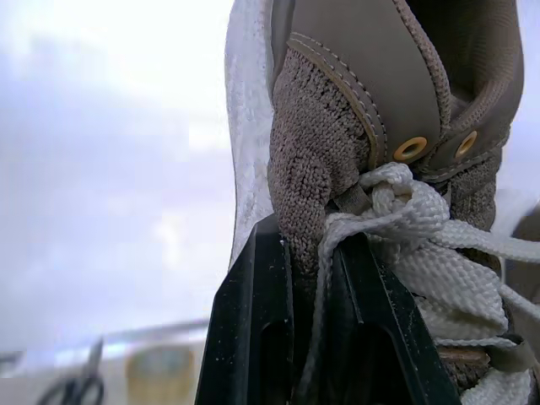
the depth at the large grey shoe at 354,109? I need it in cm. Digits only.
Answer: 7.3
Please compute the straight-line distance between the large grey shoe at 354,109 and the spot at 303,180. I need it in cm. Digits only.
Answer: 1.9
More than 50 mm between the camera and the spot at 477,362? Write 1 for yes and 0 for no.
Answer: 1
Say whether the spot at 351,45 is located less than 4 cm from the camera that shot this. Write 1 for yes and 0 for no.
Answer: 0
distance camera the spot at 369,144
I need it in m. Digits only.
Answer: 0.076
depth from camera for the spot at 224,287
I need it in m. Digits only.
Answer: 0.065
